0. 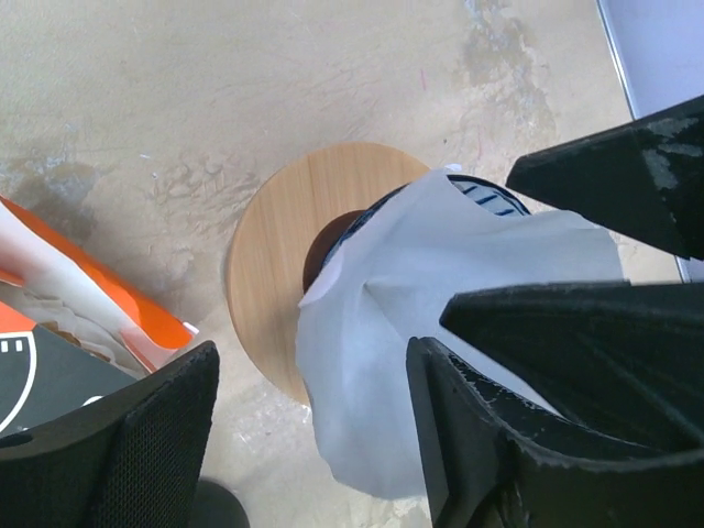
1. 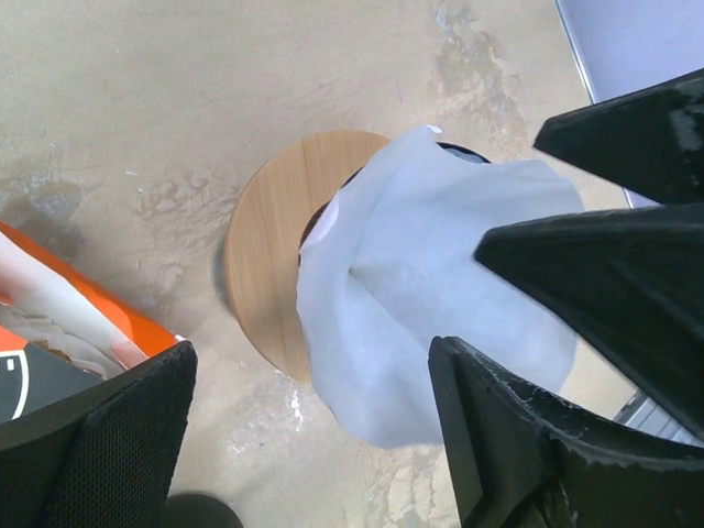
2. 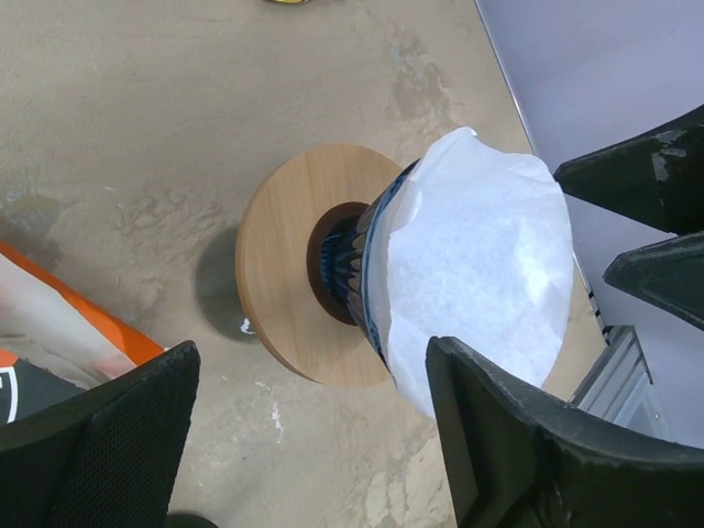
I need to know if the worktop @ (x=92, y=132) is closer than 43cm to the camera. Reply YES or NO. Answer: YES
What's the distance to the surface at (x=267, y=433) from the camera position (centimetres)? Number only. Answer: 34.7
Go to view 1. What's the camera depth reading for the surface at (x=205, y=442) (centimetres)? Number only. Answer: 31.7
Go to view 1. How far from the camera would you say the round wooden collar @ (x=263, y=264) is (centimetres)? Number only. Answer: 19.5
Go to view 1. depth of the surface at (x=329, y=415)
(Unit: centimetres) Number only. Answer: 36.1
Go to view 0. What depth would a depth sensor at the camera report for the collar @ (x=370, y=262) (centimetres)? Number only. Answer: 13.3
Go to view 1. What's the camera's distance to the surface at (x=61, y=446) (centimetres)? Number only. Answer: 7.2
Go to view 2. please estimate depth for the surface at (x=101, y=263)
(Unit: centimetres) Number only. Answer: 29.2
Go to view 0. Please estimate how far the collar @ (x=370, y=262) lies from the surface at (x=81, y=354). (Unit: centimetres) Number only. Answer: 18.5
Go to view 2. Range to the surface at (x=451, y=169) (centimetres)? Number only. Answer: 15.1
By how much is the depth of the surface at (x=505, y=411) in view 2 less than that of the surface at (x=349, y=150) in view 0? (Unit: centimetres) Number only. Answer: 11.4
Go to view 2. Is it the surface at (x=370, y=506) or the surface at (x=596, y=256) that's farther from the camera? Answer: surface at (x=596, y=256)
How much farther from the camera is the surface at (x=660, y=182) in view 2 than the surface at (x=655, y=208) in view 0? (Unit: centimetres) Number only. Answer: 6.5
